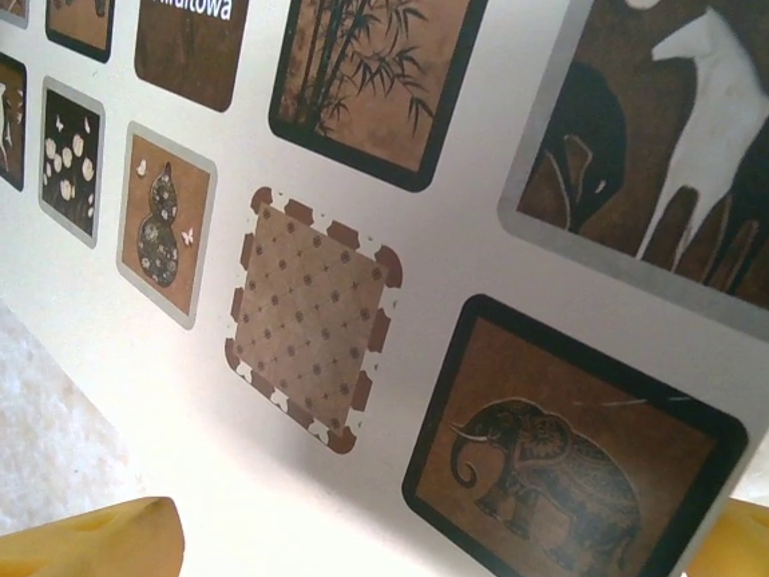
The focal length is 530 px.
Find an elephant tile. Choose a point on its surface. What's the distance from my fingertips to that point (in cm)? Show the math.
Where the fingertips would meet: at (431, 523), depth ≈ 9.3 cm
Elephant tile: at (569, 469), depth ≈ 7.0 cm
Ahead = object depth − fingertip depth = 7.0 − 9.3 = -2.3 cm
Right of the fingertips ≈ 1.8 cm
Down from the fingertips ≈ -1.6 cm
Distance = √(ahead² + right² + down²) = √((-2.3)² + 1.8² + (-1.6)²) = 3.3 cm
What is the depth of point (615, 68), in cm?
6.0
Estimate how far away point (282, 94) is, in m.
0.093
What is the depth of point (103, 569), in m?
0.072
